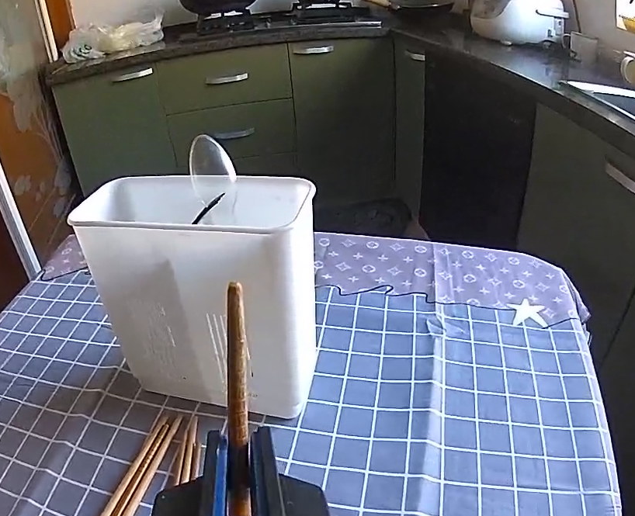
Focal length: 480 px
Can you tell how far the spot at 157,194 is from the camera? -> Seen from the camera, the spot at 157,194 lies at a depth of 30.8 centimeters.
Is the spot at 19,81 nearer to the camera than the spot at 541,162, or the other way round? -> In this photo, of the spot at 541,162 and the spot at 19,81, the one closer to the camera is the spot at 541,162.
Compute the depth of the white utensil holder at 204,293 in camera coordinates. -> From the viewpoint of this photo, the white utensil holder at 204,293 is 26.9 centimeters away.
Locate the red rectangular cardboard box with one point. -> No red rectangular cardboard box in view, so I can't say.
